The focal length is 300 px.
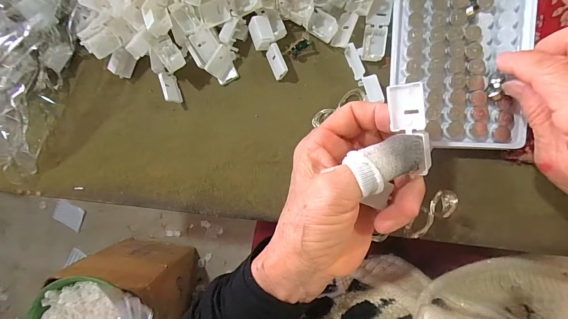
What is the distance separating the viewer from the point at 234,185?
288mm

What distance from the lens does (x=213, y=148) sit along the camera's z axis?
0.294 m

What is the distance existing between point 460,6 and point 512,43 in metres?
0.046

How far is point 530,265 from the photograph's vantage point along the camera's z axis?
0.979 feet

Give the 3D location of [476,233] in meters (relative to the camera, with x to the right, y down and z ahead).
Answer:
(0.159, 0.062, 0.247)

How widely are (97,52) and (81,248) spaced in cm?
117.5

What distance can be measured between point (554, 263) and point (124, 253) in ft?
3.382

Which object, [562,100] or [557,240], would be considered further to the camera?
[557,240]

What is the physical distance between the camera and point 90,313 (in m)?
0.729

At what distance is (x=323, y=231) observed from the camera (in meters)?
0.170

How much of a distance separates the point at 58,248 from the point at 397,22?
1.353m

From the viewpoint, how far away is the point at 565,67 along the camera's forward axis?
0.165 meters

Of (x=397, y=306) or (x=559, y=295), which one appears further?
(x=559, y=295)

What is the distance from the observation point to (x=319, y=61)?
0.270 m

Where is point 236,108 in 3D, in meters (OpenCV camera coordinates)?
(-0.045, -0.048, 0.287)

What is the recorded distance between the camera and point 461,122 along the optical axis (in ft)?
0.748

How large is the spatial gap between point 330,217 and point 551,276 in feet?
0.951

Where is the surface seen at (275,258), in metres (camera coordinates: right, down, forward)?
(-0.005, 0.065, 0.193)

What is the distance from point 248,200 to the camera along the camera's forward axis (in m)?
0.284

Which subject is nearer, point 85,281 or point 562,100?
point 562,100

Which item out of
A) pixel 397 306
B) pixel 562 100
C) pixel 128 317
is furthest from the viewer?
pixel 128 317

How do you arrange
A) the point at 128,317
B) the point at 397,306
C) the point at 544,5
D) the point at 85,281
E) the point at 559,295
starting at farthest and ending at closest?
the point at 85,281 > the point at 128,317 > the point at 559,295 > the point at 397,306 > the point at 544,5

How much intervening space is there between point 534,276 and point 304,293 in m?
0.255
